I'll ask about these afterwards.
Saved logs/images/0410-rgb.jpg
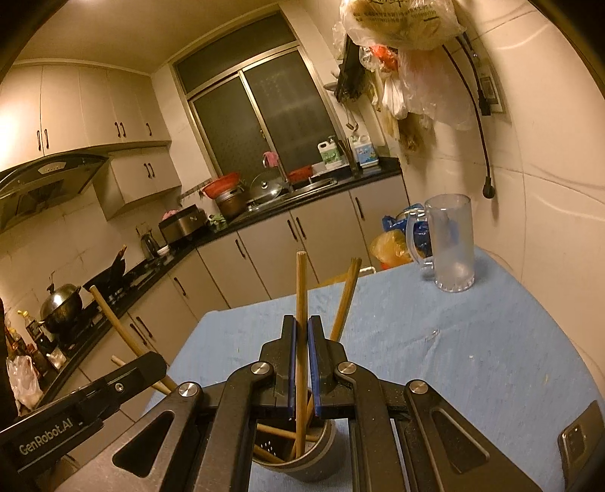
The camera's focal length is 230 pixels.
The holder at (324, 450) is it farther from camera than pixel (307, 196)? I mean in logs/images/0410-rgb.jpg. no
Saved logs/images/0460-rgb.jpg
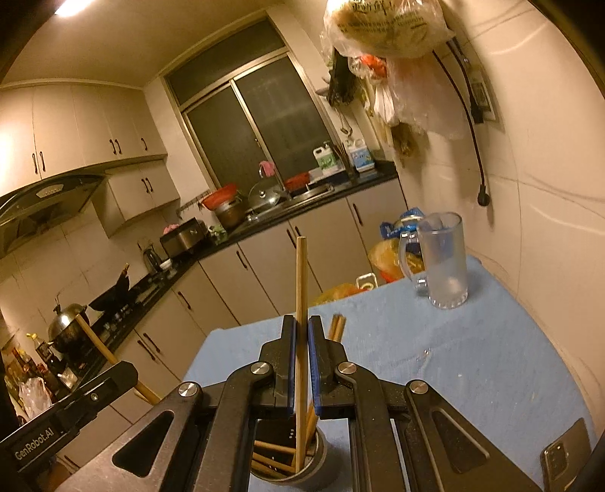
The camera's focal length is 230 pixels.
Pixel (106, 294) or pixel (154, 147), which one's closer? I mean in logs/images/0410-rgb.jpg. Pixel (106, 294), I think.
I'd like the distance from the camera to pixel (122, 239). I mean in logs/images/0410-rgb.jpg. Depth: 141.6 cm.
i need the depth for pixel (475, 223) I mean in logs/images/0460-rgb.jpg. Somewhere near 53.3 cm.
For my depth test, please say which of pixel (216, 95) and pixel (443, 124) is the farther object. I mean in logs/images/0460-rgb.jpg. Pixel (216, 95) lies farther out.
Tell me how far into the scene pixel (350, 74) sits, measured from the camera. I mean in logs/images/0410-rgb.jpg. Somewhere near 95.1 cm.
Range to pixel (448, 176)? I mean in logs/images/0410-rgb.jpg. I'd say 64.1 cm.
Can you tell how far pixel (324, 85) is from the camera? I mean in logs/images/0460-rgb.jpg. About 142.5 cm.
